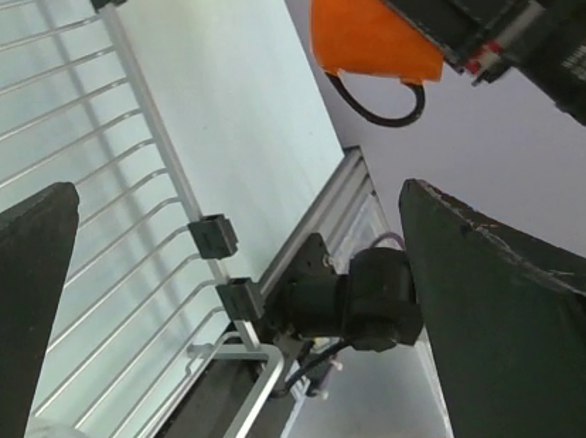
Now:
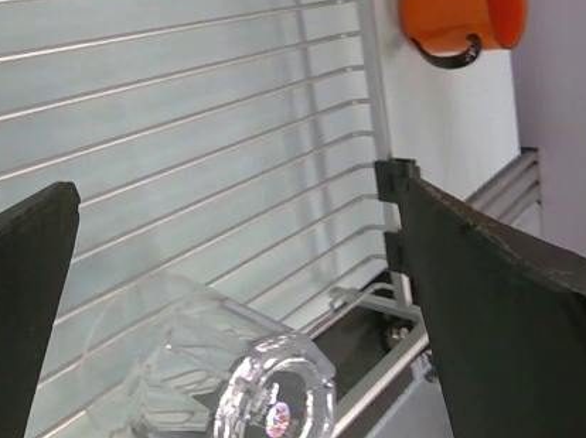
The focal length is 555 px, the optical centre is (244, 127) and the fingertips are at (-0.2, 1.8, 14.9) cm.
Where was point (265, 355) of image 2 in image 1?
out of view
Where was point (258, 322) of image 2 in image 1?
out of view
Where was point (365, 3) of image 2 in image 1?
[137, 80]
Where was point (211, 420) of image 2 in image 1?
out of view
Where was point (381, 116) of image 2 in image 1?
[181, 181]
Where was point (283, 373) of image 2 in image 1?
out of view
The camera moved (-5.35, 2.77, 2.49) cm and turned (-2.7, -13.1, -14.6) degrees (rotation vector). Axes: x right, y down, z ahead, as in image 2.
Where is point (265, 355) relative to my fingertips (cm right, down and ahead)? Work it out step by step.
Same point in image 1: out of view, so can't triangulate
Estimated depth ≈ 21.2 cm
Right of the camera = (x - centre x) × depth / focal length = (265 - 244) × 21.2 / 555 = 0.8 cm
Down from the camera = (y - centre y) × depth / focal length = (355 - 127) × 21.2 / 555 = 8.7 cm
From the fingertips = (right, down, depth) - fingertips = (0.8, 8.7, 21.2) - (-0.2, 1.8, 14.9) = (1.0, 6.9, 6.3) cm
If I closed now, would that point be between the fingertips? no
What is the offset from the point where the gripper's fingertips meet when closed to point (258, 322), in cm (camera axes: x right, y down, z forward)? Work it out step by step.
Same point in image 1: out of view, so can't triangulate
Estimated depth ≈ 23.3 cm
Right of the camera = (x - centre x) × depth / focal length = (258 - 244) × 23.3 / 555 = 0.6 cm
Down from the camera = (y - centre y) × depth / focal length = (322 - 127) × 23.3 / 555 = 8.2 cm
From the fingertips = (right, down, depth) - fingertips = (0.6, 8.2, 23.3) - (-0.2, 1.8, 14.9) = (0.8, 6.4, 8.4) cm
If I closed now, would that point be between the fingertips? no
